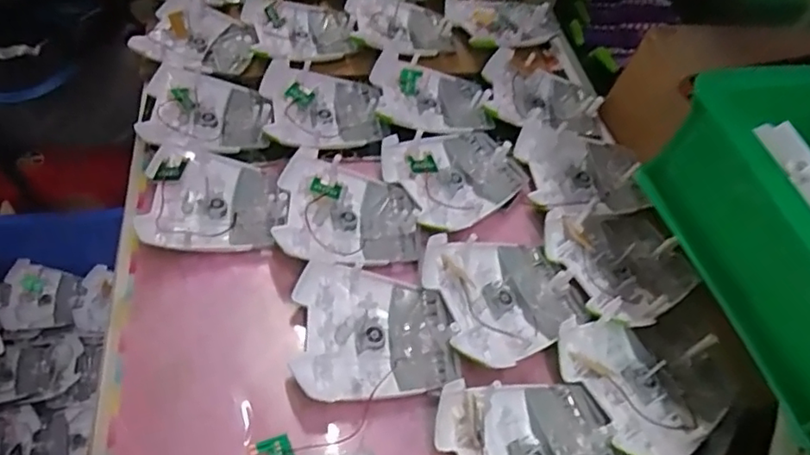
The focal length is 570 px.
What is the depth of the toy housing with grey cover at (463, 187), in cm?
47.2
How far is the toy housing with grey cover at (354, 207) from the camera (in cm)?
43.6
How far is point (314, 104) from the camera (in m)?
0.487
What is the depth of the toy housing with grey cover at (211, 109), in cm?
49.3
